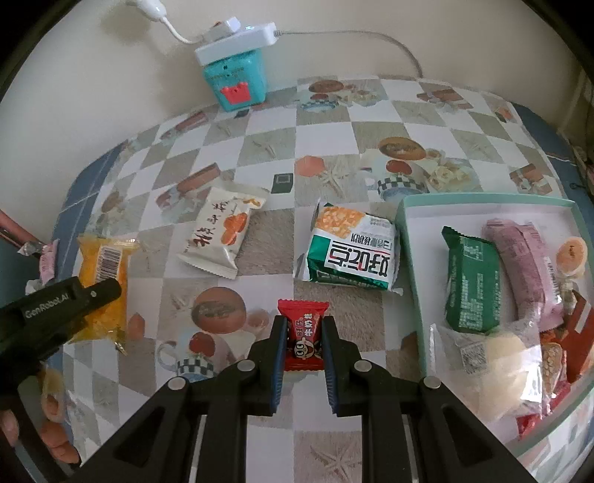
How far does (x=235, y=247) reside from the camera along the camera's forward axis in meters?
0.18

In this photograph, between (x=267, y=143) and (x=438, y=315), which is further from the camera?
(x=267, y=143)

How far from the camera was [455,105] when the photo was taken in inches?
8.78

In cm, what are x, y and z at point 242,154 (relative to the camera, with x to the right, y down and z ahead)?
(-6.7, -12.3, 23.5)

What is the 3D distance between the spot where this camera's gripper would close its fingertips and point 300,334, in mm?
16

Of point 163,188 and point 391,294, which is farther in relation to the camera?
point 163,188

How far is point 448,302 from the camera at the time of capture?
137 mm

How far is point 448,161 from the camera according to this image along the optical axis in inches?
7.47

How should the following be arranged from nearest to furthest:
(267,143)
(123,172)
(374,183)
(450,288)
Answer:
(450,288) → (374,183) → (267,143) → (123,172)

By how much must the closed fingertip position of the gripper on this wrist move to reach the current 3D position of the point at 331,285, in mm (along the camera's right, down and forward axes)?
(21, -19, 38)

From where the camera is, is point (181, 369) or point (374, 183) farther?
point (374, 183)

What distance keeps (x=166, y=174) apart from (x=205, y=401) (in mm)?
293

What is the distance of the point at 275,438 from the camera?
5.17 inches

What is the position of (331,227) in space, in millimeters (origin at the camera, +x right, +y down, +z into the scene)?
(21, -23, 154)

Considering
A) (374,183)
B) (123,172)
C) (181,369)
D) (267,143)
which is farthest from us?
(123,172)

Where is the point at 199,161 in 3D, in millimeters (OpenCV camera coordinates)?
(-128, -126, 247)

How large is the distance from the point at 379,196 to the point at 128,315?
0.910 ft

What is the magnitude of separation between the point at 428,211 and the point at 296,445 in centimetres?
20.8

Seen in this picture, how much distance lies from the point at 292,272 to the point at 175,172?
0.21 metres

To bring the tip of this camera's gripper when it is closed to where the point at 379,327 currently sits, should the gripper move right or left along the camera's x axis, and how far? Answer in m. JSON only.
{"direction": "right", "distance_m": 0.054}

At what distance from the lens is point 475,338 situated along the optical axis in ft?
0.30

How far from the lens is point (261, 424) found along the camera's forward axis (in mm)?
137

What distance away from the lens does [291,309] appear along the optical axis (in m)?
0.12

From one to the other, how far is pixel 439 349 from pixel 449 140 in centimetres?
23.5

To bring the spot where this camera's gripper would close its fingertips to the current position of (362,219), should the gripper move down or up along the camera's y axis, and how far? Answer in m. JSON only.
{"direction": "up", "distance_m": 0.066}

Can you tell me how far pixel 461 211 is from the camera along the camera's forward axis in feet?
0.53

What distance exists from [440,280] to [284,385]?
0.457 feet
